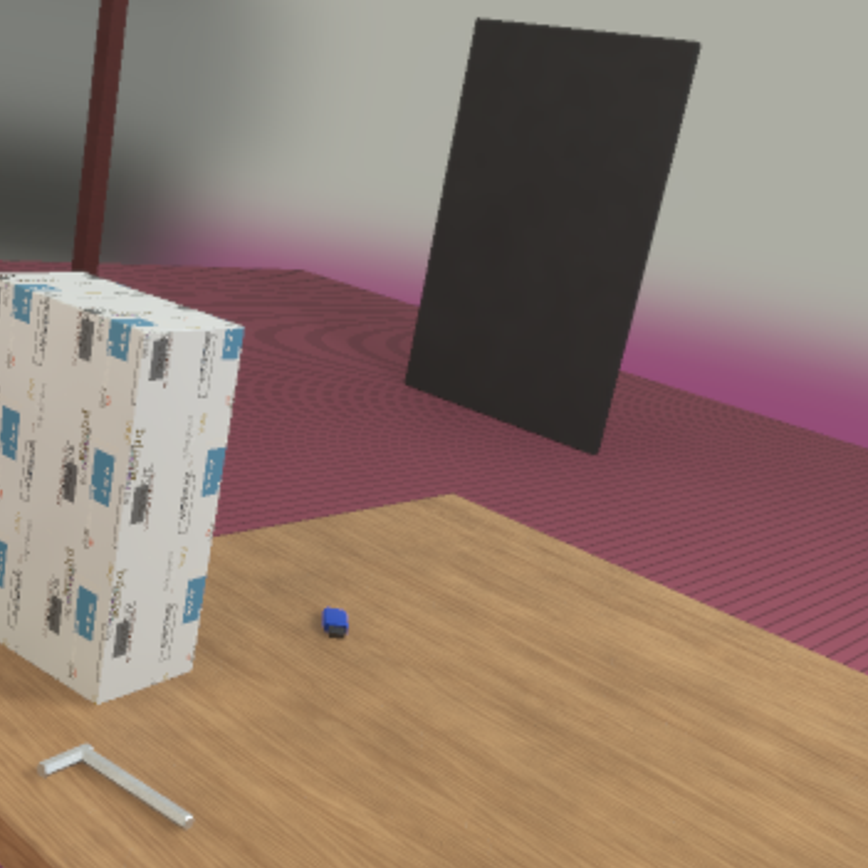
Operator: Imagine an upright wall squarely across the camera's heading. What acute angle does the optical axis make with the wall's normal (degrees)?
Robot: 14 deg.
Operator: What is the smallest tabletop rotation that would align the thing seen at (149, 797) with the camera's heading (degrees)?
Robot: 60 deg.
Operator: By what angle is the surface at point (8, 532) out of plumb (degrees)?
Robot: 0 deg.
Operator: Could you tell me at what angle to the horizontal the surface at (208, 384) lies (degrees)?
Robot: 90 deg.
